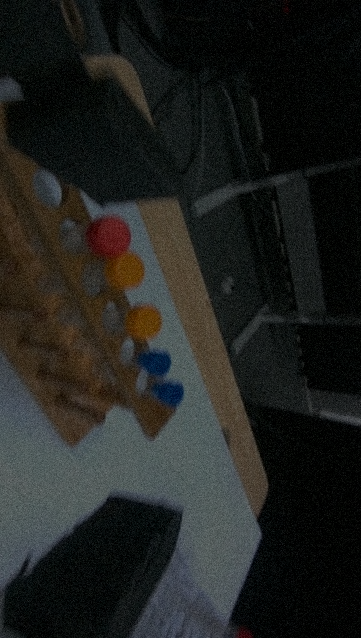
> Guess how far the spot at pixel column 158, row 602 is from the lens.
367 mm.
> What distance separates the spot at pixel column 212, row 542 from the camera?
499 mm.
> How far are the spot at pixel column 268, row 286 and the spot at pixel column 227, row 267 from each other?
486 mm.
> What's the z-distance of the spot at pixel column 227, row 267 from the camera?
1678 mm.
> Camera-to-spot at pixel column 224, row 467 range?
519 mm.
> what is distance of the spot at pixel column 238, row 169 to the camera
1728 mm.
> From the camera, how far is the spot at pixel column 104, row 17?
1030 mm.
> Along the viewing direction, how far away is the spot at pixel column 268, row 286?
2048 mm.
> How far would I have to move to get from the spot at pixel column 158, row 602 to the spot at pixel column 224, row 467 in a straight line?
198 mm.
